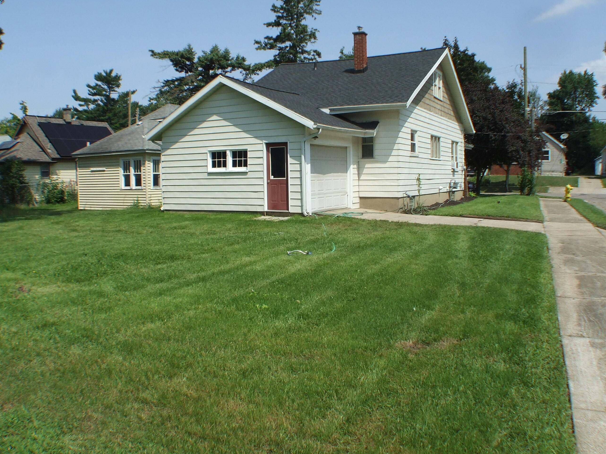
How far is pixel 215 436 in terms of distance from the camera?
10.1 ft

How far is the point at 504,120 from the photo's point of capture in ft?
97.6

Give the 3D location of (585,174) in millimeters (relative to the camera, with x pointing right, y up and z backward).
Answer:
(38251, 7125, -67108)

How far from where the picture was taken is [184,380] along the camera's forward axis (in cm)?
379

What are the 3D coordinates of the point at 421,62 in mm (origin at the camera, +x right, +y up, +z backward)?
(4591, 6386, -19159)

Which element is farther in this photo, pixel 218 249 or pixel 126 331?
pixel 218 249

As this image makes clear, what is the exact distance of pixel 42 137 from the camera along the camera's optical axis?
3522cm

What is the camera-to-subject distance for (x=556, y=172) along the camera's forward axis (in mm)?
59788

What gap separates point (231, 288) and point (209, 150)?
10783 mm

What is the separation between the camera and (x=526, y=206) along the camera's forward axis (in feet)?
60.0

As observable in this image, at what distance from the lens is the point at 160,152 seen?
22.3m

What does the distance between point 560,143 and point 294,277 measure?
73.6 meters

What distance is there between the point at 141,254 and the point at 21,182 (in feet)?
80.0

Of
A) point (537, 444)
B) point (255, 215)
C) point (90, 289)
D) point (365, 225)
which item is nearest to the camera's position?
point (537, 444)

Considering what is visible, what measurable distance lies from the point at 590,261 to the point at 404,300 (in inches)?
169

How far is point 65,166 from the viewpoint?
108 feet

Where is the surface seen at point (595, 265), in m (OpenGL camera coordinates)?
(4.62, -0.61, -7.81)

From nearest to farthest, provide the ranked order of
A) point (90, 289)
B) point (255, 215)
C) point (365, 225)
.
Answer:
point (90, 289) < point (365, 225) < point (255, 215)

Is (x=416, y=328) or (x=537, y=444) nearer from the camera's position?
(x=537, y=444)

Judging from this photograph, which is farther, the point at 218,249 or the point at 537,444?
the point at 218,249

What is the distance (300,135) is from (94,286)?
901 centimetres

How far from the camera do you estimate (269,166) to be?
598 inches

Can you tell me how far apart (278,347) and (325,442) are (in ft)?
4.87
